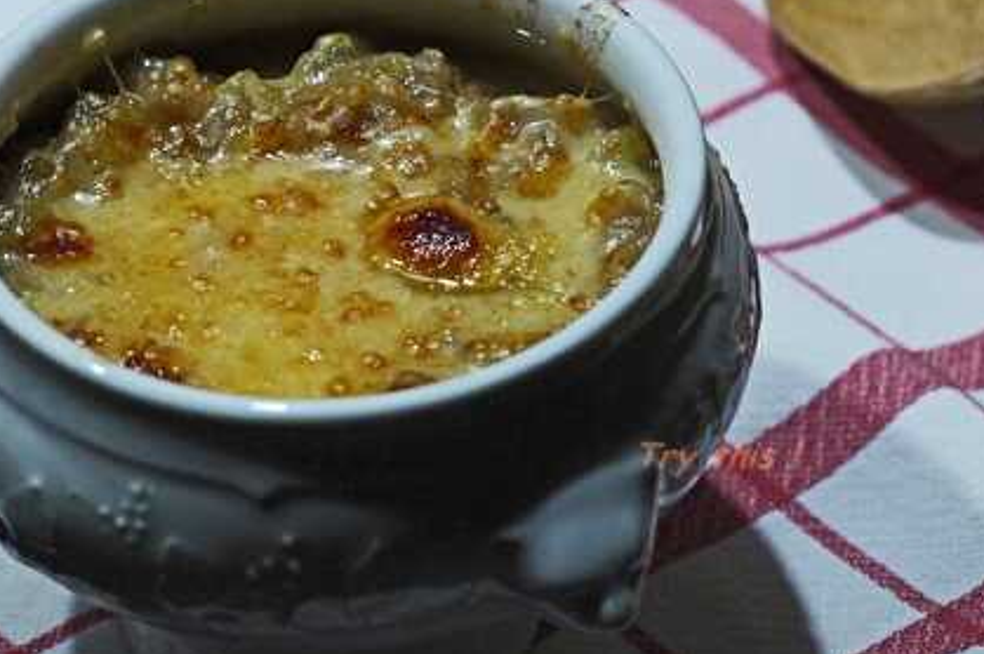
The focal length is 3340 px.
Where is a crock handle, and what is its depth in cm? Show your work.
Location: (587, 544)
Edges: (542, 603), (650, 455)
Size in the image = √((650 − 542)² + (603 − 455)²) = 183 px
True size ≈ 2.5 cm
Depth = focal length × true size ÷ size in the image = 3340 × 2.5 ÷ 183 = 45.6 cm
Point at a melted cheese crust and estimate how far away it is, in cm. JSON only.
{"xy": [321, 219], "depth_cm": 50.0}
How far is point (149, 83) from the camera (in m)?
0.52
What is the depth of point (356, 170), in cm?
51.2
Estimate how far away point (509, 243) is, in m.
0.50
